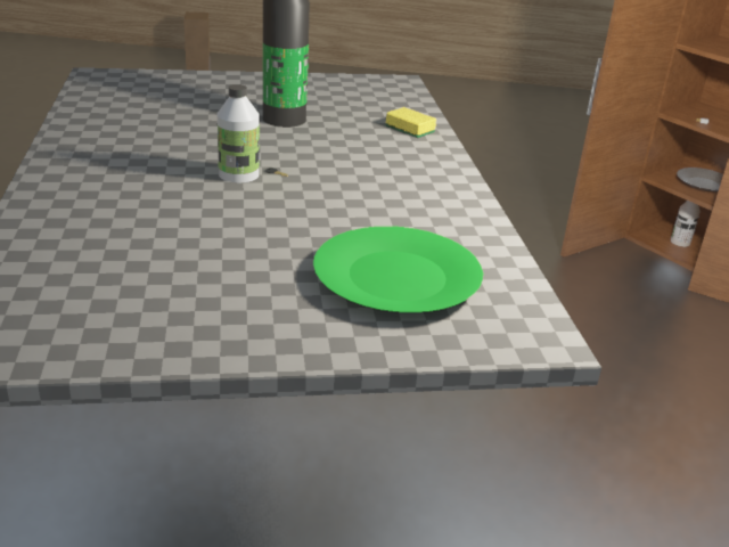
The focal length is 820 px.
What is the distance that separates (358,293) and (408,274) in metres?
0.10

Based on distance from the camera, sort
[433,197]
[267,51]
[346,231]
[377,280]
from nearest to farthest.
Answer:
[377,280] → [346,231] → [433,197] → [267,51]

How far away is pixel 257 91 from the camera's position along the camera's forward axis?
1.80 meters

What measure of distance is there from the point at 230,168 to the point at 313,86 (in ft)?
1.81

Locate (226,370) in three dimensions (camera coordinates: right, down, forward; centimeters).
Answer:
(-15.9, 11.2, 94.7)

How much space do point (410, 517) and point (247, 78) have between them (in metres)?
1.03

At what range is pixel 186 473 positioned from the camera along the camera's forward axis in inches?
67.41

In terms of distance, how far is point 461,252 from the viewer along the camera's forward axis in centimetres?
119.3

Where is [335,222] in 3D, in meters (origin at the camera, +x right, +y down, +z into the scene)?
(-0.045, -0.079, 1.286)

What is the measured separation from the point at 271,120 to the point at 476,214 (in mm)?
505

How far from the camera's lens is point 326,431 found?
1.85 m

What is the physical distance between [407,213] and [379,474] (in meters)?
0.67

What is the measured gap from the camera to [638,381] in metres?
2.09

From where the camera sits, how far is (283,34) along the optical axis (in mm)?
1533

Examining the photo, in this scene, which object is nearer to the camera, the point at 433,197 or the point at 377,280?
the point at 377,280

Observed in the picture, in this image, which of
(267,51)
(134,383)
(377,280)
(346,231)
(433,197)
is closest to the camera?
(134,383)

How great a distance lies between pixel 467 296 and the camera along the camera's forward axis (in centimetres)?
108.4

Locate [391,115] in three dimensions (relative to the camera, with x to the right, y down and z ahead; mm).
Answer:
(53, -315, 1646)

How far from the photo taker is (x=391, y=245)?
121.7 cm

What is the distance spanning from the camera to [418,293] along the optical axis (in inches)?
43.82

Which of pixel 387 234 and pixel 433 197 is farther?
pixel 433 197

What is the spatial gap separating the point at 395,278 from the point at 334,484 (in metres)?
0.72
